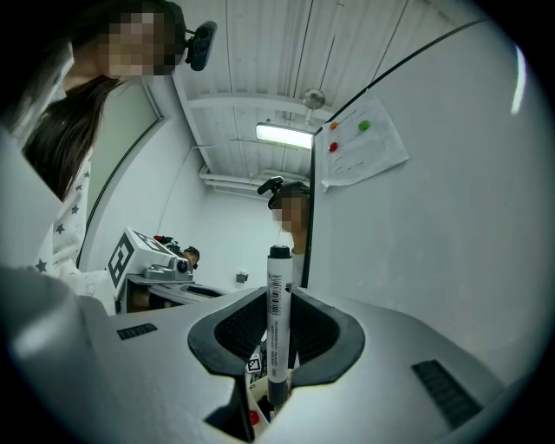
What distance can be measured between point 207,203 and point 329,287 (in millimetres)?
2657

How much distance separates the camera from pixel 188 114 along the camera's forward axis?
1214mm

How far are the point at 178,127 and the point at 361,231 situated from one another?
2249 mm

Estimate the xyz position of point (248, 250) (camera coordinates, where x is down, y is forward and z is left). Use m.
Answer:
(0.505, 2.184, 0.515)

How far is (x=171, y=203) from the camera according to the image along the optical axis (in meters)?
1.54

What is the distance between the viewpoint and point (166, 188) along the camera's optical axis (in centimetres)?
139.1

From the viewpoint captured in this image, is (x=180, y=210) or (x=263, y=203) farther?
(x=263, y=203)

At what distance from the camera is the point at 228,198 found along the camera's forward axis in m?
2.46

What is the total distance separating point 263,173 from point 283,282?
2329mm

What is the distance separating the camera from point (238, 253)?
2148 mm

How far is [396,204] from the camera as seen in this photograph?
15.5 cm

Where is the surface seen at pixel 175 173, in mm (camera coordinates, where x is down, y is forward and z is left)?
(-662, 1512, 1450)

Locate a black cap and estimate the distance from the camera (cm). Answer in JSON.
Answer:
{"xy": [279, 252], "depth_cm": 9.0}

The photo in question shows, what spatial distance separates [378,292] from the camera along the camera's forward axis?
14.1 centimetres

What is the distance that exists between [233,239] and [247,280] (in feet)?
2.41

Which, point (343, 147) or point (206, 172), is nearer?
point (343, 147)

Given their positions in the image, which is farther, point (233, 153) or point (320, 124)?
point (233, 153)

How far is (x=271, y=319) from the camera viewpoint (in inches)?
3.30
